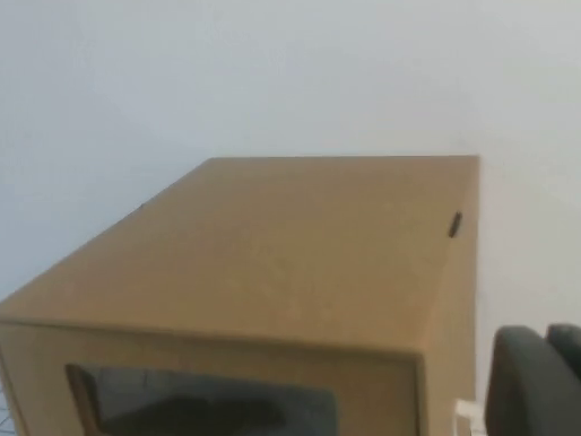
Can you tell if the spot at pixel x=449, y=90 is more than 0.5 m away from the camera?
yes

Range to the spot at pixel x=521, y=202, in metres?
The depth is 0.664 m.

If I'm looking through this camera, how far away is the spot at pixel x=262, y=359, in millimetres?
383 mm.

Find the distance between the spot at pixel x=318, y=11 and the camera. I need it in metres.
The depth is 0.652 m.

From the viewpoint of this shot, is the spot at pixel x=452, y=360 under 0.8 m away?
yes

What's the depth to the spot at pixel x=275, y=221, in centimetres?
Maybe 54.4 cm.

